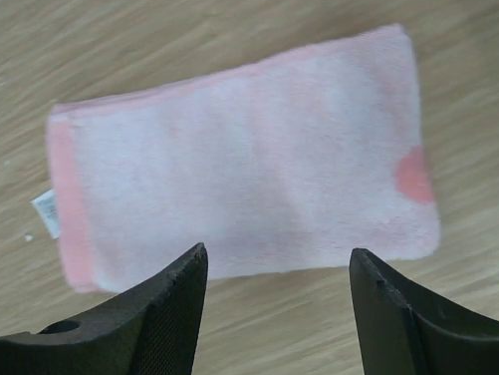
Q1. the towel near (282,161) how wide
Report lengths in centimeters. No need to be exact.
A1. 12 cm

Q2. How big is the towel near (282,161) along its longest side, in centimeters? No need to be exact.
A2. 22 cm

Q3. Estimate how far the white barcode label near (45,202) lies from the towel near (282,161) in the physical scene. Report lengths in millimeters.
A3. 172 mm

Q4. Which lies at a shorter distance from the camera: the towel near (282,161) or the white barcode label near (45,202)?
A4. the towel

